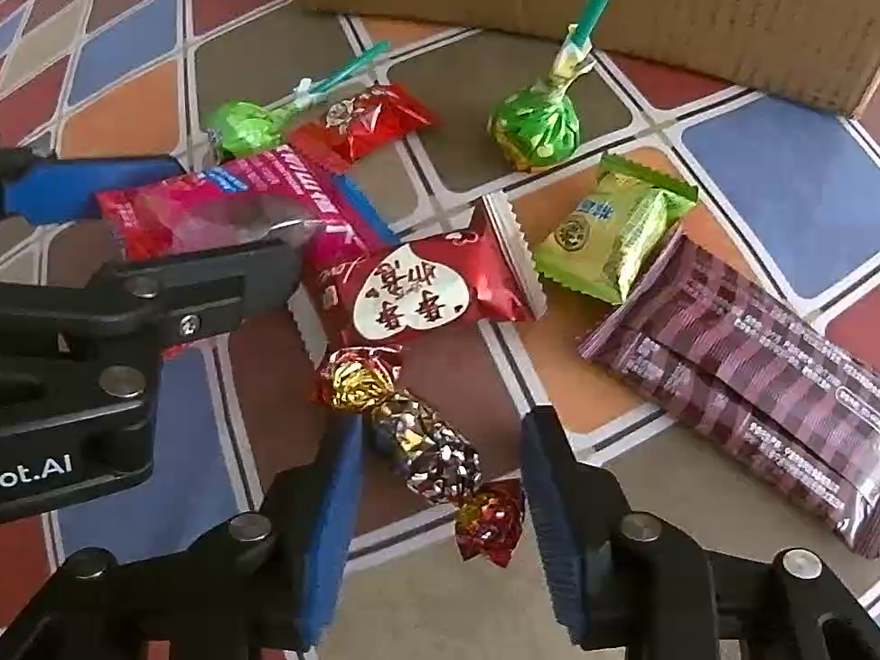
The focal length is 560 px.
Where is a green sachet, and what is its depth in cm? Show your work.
Pixel: (597, 251)
Opposite edges: (579, 202), (649, 253)
Apparent size = √((649 - 579)² + (253 - 202)²) = 87 px
Actual size ≈ 2.2 cm
Distance from the camera = focal length · actual size / apparent size = 560 · 2.2 / 87 = 14.2 cm
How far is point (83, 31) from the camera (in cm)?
26.9
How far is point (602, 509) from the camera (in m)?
0.080
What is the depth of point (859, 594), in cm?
9.1
